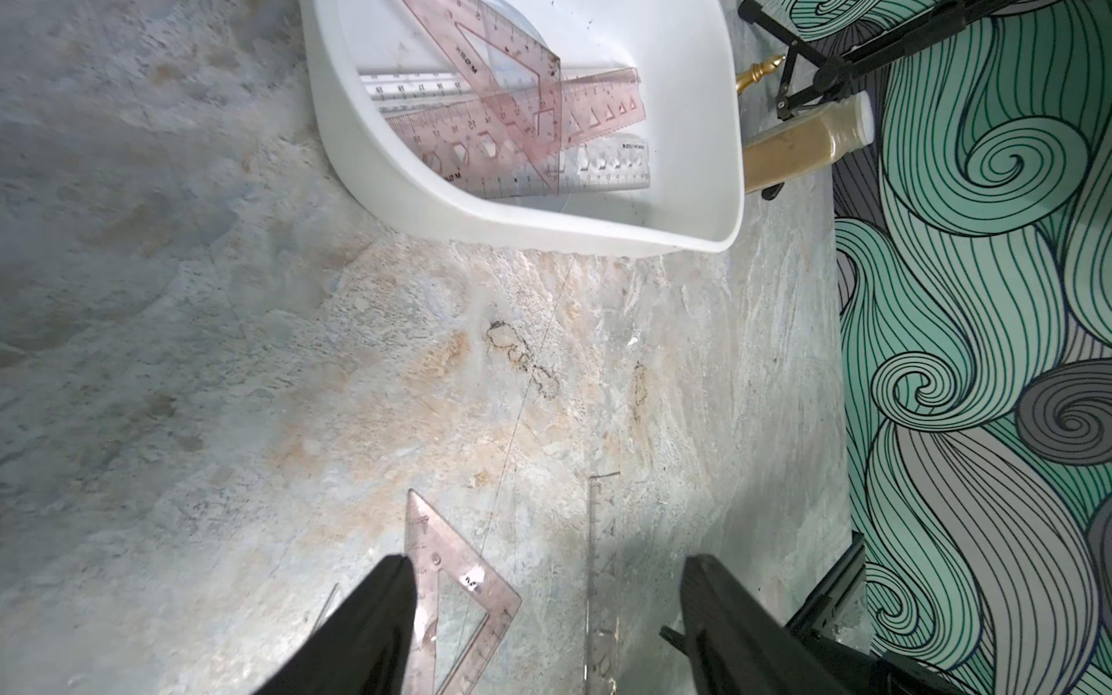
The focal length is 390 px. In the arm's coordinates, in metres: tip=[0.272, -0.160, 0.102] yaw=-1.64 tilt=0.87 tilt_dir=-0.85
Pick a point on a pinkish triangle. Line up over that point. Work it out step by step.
Pinkish triangle: at (421, 542)
Where the gripper would land: (406, 499)
Gap right in the image ~ 0.008 m
Gap up in the image ~ -0.018 m
Image right, in the arm's axes = (cos(yaw), sin(yaw)) = (cos(-1.64), sin(-1.64)) = (-0.069, -0.998)
Image up, in the arm's axes = (-sin(yaw), cos(yaw)) = (0.998, -0.069)
Move = gap right * image right + gap up * image up = 0.008 * (-0.069, -0.998) + (-0.018) * (0.998, -0.069) = (-0.019, -0.007) m
Goal = tip + move = (0.272, -0.160) + (-0.019, -0.007) = (0.253, -0.167) m
Length of the move = sqrt((-0.019)**2 + (-0.007)**2) = 0.02025 m
Lined up before moving (within 0.02 m)? 0.02025 >= 0.02, so no
